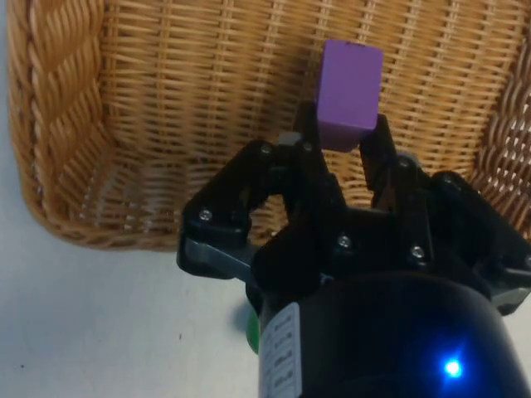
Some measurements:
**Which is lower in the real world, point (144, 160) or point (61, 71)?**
Point (144, 160)

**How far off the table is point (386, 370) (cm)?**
21.9 centimeters

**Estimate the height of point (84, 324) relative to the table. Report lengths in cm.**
0.0 centimeters

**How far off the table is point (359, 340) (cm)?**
21.1 centimeters

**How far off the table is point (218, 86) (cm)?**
2.0 centimeters

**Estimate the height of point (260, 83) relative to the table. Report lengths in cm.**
1.9 centimeters

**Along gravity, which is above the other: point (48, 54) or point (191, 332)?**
Point (48, 54)

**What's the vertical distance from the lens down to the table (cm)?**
28.4 centimeters

